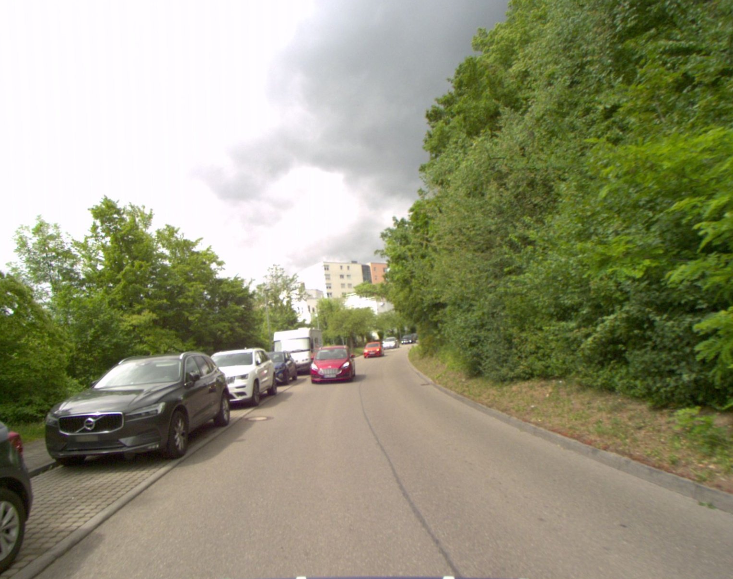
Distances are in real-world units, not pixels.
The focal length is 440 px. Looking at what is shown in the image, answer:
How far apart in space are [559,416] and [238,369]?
839 centimetres

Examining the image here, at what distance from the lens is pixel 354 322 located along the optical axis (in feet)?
160

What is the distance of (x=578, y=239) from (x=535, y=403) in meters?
3.31

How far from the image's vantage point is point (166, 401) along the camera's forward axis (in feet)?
19.8

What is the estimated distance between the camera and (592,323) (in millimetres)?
7490

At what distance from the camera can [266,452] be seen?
6.93 m

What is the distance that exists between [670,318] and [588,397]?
238 cm

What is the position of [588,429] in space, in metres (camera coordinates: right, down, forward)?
(3.14, 2.06, 6.60)

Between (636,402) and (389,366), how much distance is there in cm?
2251

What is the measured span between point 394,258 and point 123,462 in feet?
64.0

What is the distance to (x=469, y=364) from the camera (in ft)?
41.8

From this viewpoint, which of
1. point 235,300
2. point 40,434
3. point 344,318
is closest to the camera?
point 40,434

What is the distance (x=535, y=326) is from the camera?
957 cm

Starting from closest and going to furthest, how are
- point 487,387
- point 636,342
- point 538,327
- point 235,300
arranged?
point 636,342 < point 538,327 < point 487,387 < point 235,300

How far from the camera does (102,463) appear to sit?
500 centimetres

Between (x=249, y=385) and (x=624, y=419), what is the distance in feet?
27.9

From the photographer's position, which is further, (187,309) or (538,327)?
(187,309)

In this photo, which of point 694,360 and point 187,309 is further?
point 187,309

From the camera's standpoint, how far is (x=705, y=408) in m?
5.50

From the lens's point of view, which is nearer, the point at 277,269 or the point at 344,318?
the point at 344,318

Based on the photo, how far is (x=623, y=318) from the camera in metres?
6.73

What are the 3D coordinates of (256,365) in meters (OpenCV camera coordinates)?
(-3.43, 2.31, 12.80)

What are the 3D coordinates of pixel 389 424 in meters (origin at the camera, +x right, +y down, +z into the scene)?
(0.43, 2.90, 9.15)
